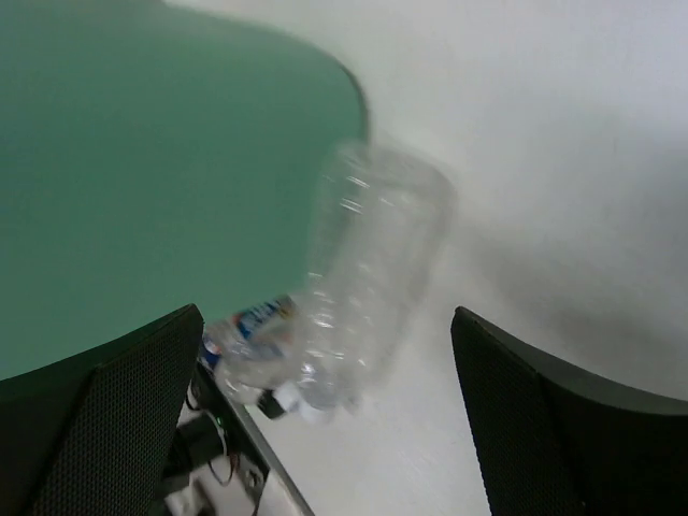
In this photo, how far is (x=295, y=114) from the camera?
23.9cm

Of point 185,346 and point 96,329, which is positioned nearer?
point 185,346

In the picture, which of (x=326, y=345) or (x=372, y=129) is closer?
(x=372, y=129)

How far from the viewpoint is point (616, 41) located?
18.2 centimetres

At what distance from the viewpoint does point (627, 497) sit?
0.06 meters

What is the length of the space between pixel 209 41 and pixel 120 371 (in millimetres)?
182

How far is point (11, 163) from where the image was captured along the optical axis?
0.496 feet

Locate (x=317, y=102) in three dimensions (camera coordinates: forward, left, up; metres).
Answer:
(0.253, 0.016, 0.098)

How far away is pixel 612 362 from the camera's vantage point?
0.675 feet

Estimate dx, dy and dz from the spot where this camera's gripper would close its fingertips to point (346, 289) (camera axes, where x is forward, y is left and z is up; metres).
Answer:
(0.197, -0.008, -0.004)

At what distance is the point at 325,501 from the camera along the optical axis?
432mm

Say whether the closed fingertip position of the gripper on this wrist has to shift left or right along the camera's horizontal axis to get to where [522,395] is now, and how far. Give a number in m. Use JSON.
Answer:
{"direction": "right", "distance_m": 0.044}

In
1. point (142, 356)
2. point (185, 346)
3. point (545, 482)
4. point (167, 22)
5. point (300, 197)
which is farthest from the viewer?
point (300, 197)

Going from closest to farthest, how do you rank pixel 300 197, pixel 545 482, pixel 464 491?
pixel 545 482, pixel 300 197, pixel 464 491

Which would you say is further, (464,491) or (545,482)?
(464,491)

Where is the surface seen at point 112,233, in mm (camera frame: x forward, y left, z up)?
(189, 105, 14)

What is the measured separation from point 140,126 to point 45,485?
0.485 ft

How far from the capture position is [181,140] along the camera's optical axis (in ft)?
0.63

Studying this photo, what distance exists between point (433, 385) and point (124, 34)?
0.27 m

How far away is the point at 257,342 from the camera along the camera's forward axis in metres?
0.40

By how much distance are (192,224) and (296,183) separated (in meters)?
0.07

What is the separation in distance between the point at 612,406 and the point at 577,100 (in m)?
0.18

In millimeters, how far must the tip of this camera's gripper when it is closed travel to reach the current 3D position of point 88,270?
118

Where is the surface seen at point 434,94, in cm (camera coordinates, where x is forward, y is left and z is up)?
(25.2, -5.5, 10.3)

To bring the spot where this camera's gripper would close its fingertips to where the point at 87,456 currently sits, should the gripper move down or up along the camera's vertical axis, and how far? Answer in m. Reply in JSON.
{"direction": "down", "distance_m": 0.022}

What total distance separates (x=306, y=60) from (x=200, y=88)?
87 millimetres

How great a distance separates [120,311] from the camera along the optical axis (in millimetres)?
214
